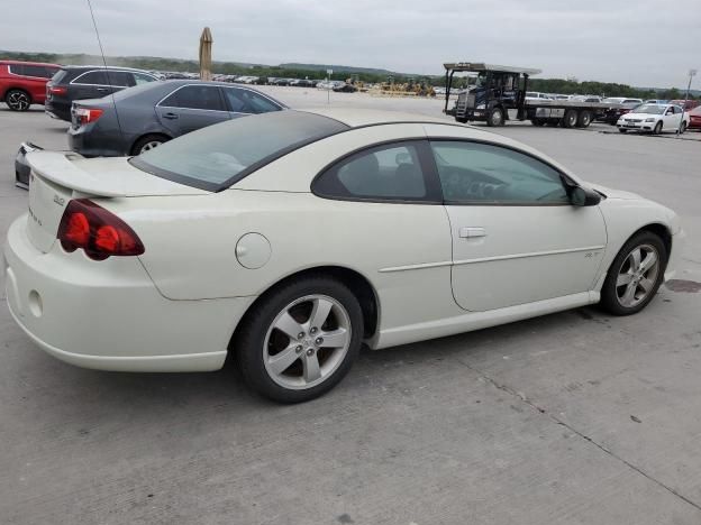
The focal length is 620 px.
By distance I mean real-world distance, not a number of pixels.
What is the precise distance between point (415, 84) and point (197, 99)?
70151mm

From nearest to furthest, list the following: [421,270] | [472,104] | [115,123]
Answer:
1. [421,270]
2. [115,123]
3. [472,104]

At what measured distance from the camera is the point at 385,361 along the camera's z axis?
3651mm

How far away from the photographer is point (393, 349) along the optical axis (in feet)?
12.6

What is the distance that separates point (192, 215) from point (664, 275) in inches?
148

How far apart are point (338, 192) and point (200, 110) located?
22.1ft

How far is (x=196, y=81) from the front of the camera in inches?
373

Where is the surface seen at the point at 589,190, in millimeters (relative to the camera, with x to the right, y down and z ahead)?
(1555, -472, 4011)

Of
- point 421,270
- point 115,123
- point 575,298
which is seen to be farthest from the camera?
point 115,123

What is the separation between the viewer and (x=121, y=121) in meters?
8.32

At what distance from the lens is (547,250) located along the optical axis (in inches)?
150

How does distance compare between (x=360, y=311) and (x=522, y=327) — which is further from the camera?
(x=522, y=327)

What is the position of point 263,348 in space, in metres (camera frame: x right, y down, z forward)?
(-0.41, 0.40, 2.89)

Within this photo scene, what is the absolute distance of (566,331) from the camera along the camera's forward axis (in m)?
4.26

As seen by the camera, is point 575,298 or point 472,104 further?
point 472,104

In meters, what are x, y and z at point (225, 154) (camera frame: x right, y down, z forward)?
(-0.67, -0.58, 3.30)

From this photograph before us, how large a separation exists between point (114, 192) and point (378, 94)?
66386mm

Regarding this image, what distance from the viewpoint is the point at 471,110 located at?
26.3 metres

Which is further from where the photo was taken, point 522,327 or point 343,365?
point 522,327

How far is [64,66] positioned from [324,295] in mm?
14668

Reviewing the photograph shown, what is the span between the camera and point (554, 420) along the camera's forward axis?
3.11 metres

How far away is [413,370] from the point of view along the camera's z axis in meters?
3.55

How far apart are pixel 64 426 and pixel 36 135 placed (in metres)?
12.6
